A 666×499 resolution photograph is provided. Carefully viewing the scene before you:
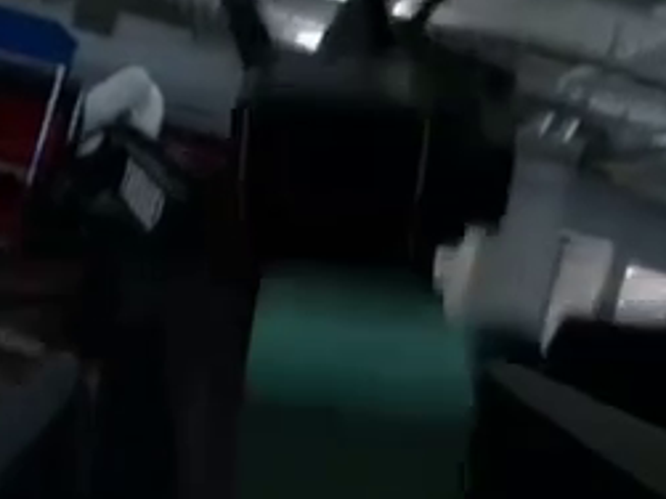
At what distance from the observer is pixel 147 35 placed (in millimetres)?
3824

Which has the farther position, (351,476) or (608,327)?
(608,327)

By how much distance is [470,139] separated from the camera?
8.67 inches

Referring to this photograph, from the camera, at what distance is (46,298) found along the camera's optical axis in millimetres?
195

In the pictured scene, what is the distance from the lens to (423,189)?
0.699 ft

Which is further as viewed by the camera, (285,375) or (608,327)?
(608,327)

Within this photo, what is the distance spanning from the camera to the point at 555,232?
3785 millimetres

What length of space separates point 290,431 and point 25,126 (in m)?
3.652

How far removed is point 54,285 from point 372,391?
125 millimetres

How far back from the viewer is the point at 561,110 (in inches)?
152.29

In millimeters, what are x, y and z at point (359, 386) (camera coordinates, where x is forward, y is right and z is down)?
(94, 3, 15)

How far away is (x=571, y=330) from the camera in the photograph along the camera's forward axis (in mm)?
203

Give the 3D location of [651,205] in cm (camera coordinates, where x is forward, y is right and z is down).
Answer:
(390.4, 134.9, -18.8)

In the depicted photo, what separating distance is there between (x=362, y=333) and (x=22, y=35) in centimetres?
387.6

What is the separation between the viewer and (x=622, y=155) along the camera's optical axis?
3900 millimetres

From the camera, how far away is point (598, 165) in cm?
387.7

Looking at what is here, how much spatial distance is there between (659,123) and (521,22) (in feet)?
2.437

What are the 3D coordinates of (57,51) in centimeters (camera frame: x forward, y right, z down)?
(361.8, -120.3, -86.3)

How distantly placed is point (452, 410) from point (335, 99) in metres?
0.125

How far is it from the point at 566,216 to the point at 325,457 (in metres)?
3.842
